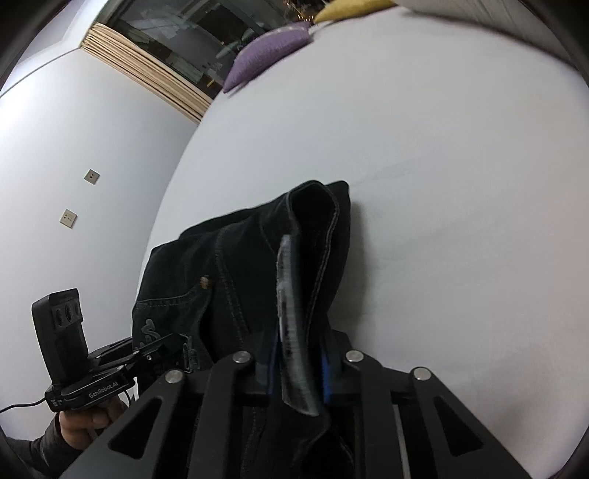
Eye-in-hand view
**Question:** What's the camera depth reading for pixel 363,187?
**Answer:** Roughly 15.6 centimetres.

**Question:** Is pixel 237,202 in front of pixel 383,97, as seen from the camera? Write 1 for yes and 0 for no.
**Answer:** 0

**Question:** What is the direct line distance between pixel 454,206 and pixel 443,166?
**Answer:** Roughly 3.4 centimetres.

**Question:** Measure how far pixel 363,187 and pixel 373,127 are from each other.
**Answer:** Roughly 7.4 centimetres.

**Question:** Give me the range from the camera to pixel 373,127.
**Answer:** Roughly 17.6 centimetres.

